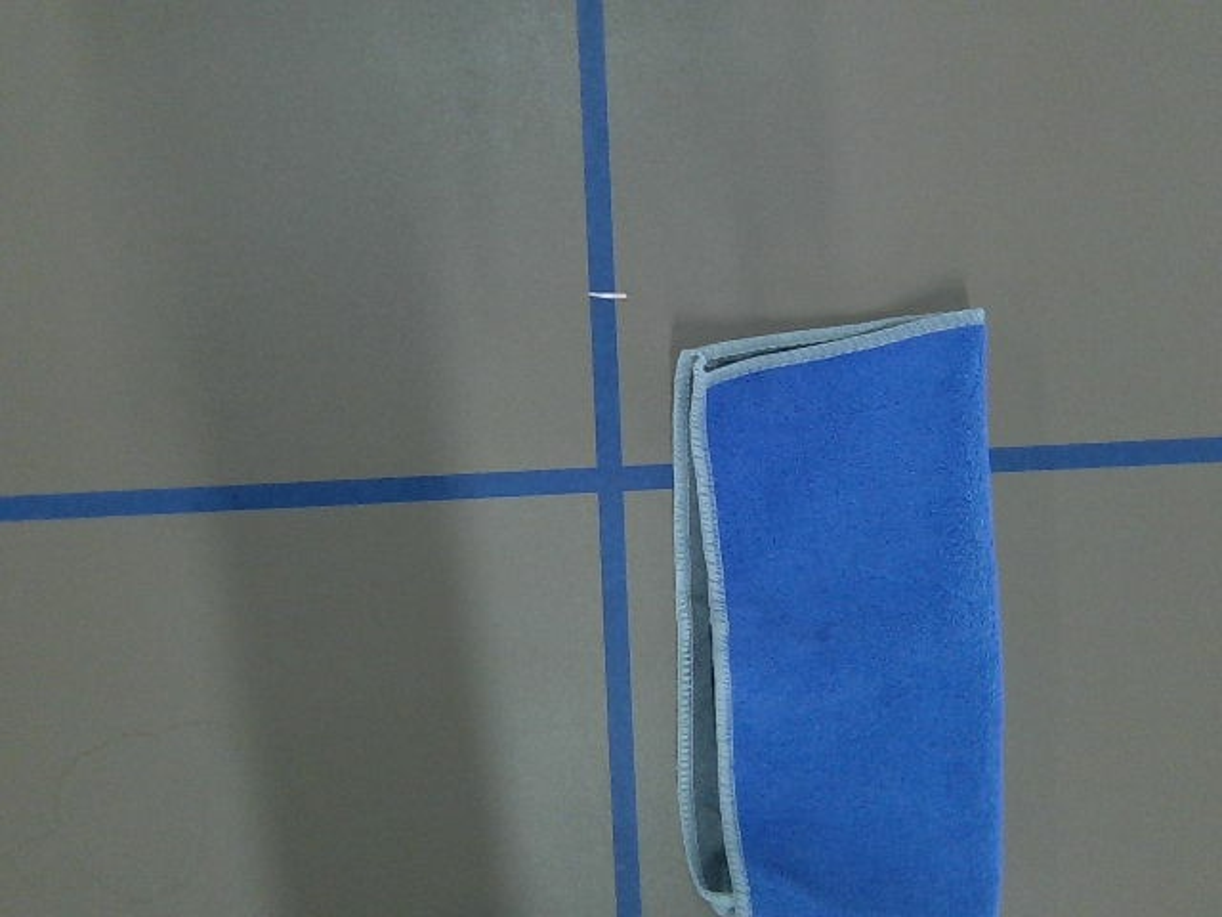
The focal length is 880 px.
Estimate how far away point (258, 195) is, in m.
0.339
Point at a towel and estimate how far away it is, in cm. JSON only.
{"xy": [837, 572], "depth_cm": 34.8}
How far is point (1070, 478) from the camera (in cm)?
35.3
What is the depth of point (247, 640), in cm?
35.1
